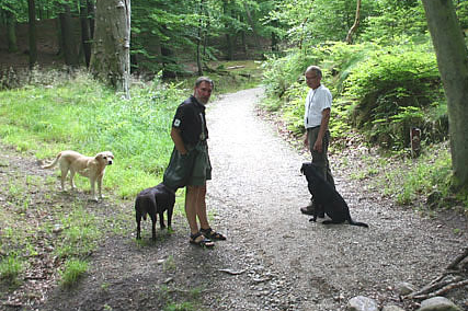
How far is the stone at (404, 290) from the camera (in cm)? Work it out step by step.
Edges: (394, 289), (415, 289)
True size ≈ 23.2 cm
Apparent size = 415 - 394 = 21 px
Focal length ≈ 410 px
Distance = focal length × true size / apparent size = 410 × 23.2 / 21 = 453.0 cm
